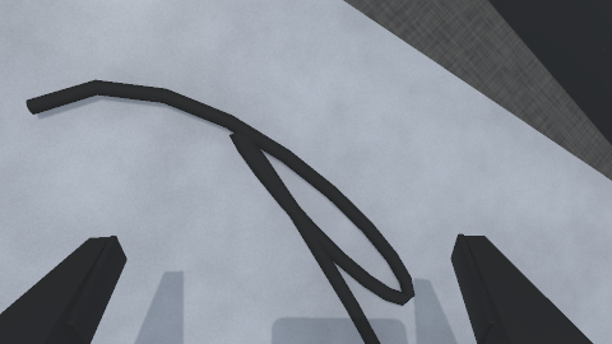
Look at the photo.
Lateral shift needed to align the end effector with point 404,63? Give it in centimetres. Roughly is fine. 5 centimetres right
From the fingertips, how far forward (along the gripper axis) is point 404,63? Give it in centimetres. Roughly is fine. 11 centimetres
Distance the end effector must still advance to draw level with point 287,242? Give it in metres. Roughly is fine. 0.04 metres
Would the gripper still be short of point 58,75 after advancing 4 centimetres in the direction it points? Yep
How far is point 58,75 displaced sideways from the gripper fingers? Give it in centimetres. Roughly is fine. 10 centimetres left
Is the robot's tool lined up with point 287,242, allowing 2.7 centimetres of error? Nope
